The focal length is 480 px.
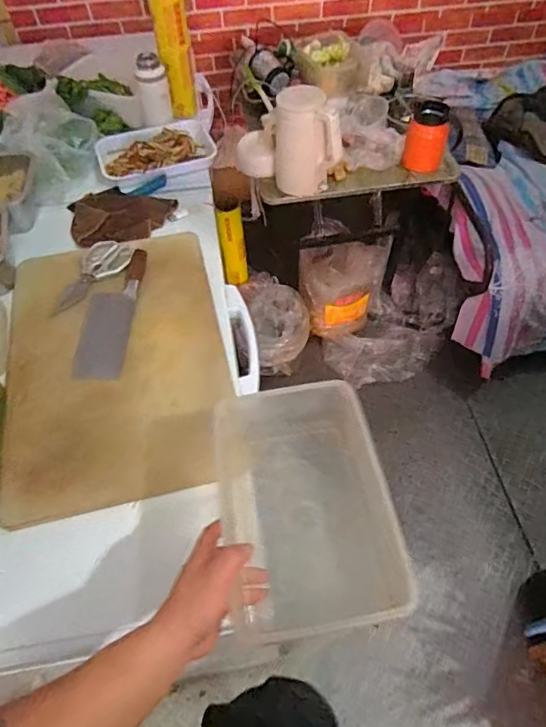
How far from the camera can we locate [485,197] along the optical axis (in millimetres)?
1621

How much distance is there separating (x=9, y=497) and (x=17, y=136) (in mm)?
938

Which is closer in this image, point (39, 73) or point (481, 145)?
point (39, 73)

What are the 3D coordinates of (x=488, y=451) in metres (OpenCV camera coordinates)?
(0.743, 0.302, 1.662)

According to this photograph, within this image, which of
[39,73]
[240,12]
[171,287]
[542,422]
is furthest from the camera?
[240,12]

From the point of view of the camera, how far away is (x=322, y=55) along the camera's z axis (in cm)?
157.3

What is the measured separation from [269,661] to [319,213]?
4.461 feet

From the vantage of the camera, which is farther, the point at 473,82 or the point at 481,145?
the point at 473,82

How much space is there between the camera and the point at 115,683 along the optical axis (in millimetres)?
419

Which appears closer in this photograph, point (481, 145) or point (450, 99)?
point (481, 145)

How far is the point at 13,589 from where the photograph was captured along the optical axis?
681mm

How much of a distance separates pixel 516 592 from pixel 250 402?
1205mm

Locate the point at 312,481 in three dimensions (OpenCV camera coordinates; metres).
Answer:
(0.055, 0.163, 0.664)

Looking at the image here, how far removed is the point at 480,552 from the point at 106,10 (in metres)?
2.36

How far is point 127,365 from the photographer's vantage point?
2.979ft

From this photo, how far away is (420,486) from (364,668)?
592 millimetres

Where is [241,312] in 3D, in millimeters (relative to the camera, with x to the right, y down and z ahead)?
(-67, -109, 1034)

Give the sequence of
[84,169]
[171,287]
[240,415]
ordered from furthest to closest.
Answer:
[84,169], [171,287], [240,415]

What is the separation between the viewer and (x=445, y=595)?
1.40m

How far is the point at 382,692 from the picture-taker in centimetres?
128.1

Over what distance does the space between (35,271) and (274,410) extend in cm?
71.9

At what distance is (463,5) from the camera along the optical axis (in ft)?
6.23

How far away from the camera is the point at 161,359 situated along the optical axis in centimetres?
90.5
